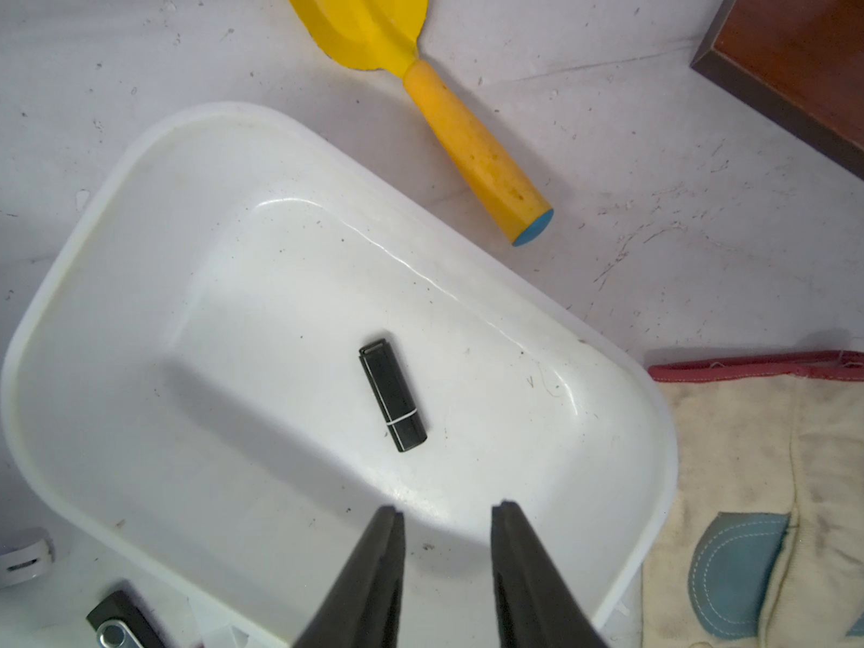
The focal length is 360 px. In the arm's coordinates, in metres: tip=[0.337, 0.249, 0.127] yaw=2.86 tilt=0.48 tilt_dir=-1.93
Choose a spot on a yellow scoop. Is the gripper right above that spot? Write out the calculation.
Yellow scoop: at (366, 32)
Where the gripper would land: (440, 418)
Error right in the image ≈ -0.040 m
Error up in the image ≈ 0.190 m
Image right, in the arm's axes = (cos(yaw), sin(yaw)) = (cos(2.86), sin(2.86)) = (-0.961, 0.278)
Image up, in the arm's axes = (-sin(yaw), cos(yaw)) = (-0.278, -0.961)
Move = error right × image right + error up × image up = -0.040 × (-0.961, 0.278) + 0.190 × (-0.278, -0.961) = (-0.014, -0.194) m
Goal = tip + move = (0.337, 0.249) + (-0.014, -0.194) = (0.323, 0.055) m
Distance to move = √((-0.014)² + (-0.194)²) = 0.195 m
Lined up (within 0.02 m)? 0.195 ≥ 0.02, so no
